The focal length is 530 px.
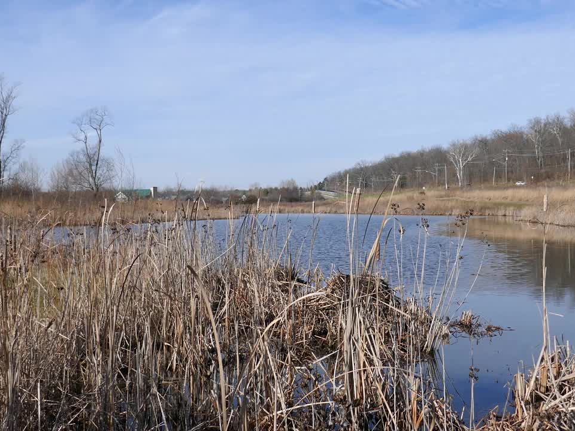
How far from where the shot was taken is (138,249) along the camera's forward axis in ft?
14.6

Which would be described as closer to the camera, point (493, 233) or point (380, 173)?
point (493, 233)

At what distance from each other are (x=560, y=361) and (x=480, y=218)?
24.9 metres

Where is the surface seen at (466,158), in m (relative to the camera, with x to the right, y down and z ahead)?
(20.88, -6.61, 61.81)

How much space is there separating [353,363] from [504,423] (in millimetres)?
858

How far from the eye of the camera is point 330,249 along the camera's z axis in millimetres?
12375

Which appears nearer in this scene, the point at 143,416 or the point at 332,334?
the point at 143,416

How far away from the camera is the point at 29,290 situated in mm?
3122

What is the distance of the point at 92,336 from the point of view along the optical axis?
2.88 m

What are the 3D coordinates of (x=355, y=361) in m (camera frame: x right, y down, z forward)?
(0.40, 0.86, 3.13)

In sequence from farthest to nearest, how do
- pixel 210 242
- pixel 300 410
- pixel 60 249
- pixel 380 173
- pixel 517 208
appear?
pixel 380 173
pixel 517 208
pixel 210 242
pixel 60 249
pixel 300 410

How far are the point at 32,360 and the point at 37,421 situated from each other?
32 cm

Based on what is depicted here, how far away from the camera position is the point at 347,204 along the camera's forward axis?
10.2ft

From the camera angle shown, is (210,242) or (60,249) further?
(210,242)

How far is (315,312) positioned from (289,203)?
71.7ft

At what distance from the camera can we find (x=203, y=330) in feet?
12.5

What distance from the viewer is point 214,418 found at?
3048 mm

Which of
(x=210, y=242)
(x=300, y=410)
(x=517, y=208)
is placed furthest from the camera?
(x=517, y=208)

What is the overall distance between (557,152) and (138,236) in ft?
196

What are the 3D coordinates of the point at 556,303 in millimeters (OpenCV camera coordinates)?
(3727, 1218, 7321)

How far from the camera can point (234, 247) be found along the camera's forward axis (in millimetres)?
5510

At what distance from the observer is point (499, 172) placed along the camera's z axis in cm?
6007

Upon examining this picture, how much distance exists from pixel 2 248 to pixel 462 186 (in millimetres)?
49872
